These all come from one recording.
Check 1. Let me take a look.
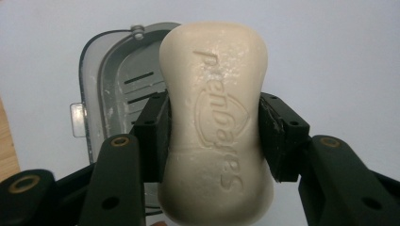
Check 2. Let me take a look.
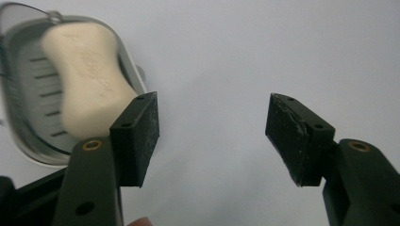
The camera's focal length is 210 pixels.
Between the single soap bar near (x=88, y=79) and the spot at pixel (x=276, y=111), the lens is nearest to the spot at pixel (x=276, y=111).
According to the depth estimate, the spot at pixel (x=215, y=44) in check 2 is 22.4cm from the camera.
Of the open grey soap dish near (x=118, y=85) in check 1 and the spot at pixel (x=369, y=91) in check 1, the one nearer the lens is the open grey soap dish near (x=118, y=85) in check 1.
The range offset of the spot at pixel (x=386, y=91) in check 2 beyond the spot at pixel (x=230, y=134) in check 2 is 3.1cm.
